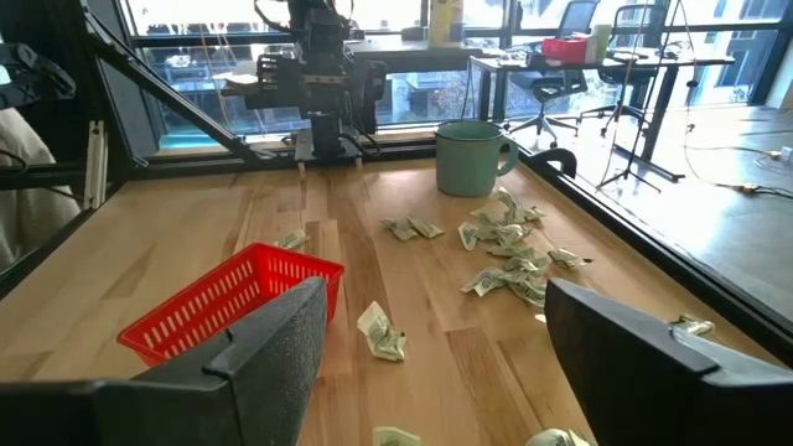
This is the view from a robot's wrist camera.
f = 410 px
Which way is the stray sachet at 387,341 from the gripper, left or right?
left
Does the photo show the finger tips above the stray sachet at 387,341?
yes
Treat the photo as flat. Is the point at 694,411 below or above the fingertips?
below
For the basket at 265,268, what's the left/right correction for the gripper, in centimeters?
15 cm left
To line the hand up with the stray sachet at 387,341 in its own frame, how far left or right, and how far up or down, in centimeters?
2 cm left, then 18 cm down
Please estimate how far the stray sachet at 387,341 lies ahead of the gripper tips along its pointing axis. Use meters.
0.22 m
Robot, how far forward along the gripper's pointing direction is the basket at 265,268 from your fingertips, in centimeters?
28 cm
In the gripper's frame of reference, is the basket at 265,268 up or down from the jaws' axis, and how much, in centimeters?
13 cm down
